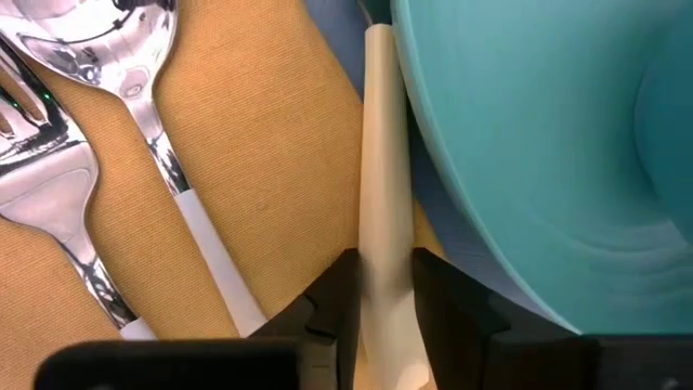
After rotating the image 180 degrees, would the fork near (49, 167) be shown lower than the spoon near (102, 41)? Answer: no
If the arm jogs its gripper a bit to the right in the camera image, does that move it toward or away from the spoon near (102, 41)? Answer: away from
